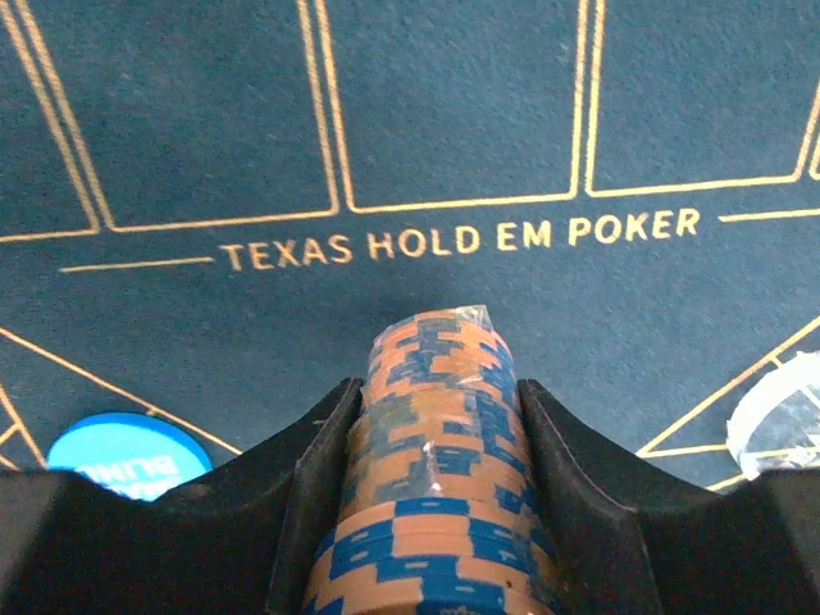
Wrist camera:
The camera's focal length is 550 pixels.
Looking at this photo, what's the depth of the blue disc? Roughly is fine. Roughly 0.18m.
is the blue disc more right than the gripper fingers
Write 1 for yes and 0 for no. 0
